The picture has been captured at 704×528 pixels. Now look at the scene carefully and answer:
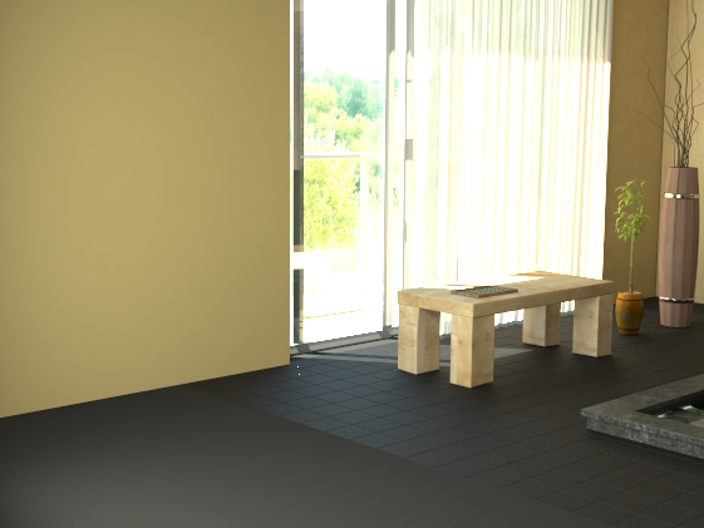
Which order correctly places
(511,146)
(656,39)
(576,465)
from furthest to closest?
1. (656,39)
2. (511,146)
3. (576,465)

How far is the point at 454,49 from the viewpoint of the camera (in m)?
6.16

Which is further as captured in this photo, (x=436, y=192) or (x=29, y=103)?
(x=436, y=192)

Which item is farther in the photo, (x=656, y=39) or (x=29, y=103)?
(x=656, y=39)

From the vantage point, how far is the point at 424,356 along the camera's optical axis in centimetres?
548

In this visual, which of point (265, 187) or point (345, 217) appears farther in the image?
point (345, 217)

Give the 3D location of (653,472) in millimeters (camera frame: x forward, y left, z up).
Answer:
(3956, -1090, -755)

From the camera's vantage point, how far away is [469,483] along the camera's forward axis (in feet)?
12.7

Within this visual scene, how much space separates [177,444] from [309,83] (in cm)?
222

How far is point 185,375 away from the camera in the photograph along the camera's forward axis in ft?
17.3

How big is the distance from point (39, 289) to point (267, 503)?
5.36ft

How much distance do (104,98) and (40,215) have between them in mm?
569

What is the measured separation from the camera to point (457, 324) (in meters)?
5.21

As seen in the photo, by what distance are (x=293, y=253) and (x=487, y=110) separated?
4.83 ft

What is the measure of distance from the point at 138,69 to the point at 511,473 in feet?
7.87

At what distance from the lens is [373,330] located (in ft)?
20.6

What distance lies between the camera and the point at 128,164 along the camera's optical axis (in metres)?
4.96

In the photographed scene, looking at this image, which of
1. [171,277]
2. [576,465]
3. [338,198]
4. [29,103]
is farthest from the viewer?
[338,198]

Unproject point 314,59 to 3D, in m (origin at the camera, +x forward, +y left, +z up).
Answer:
(5.78, 0.19, 1.06)

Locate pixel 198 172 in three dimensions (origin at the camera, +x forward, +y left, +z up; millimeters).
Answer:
(5198, 700, 421)

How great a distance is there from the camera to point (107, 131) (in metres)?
4.88

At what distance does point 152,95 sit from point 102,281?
0.84 meters

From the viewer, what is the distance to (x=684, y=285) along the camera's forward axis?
6628mm
